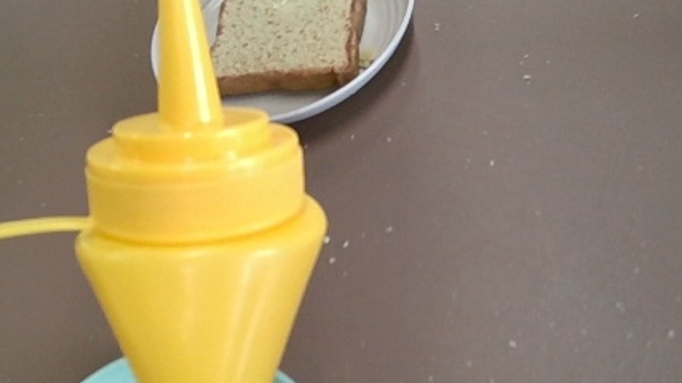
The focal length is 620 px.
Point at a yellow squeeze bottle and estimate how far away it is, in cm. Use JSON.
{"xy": [200, 243], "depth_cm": 10.3}
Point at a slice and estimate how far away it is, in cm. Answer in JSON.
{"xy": [293, 11], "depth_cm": 44.3}
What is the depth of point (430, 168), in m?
0.371
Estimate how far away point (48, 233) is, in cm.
44.5
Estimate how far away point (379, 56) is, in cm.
40.2
